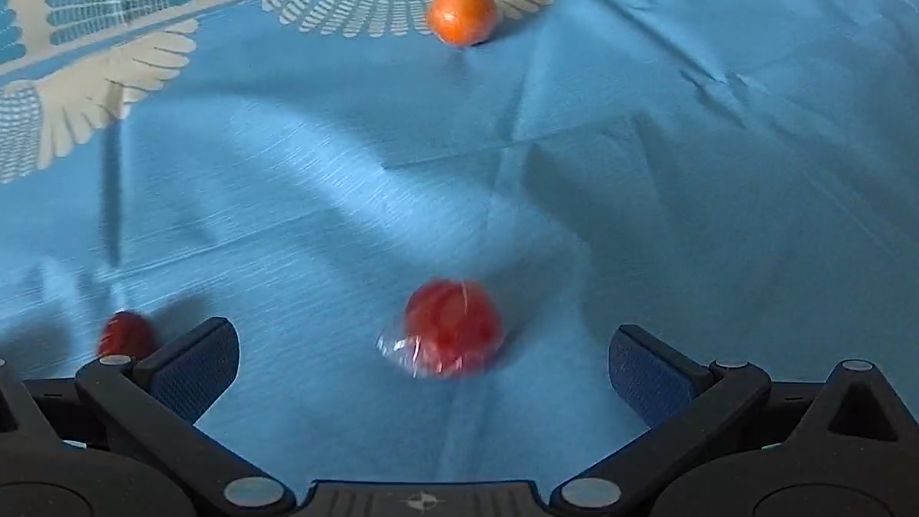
<question>Jaw opening for the plastic-wrapped red fruit seen at (448,333)?
(A) 3.0 centimeters
(B) 5.3 centimeters</question>
<answer>(A) 3.0 centimeters</answer>
<question>Report the point-to-point distance between the orange seen at (461,15) and the plastic-wrapped red fruit seen at (448,333).
(A) 19.6 centimeters
(B) 33.7 centimeters</question>
<answer>(A) 19.6 centimeters</answer>
<question>hey which is further back, the plastic-wrapped red fruit seen at (448,333) or the orange seen at (461,15)
(A) the orange
(B) the plastic-wrapped red fruit</question>
<answer>(A) the orange</answer>
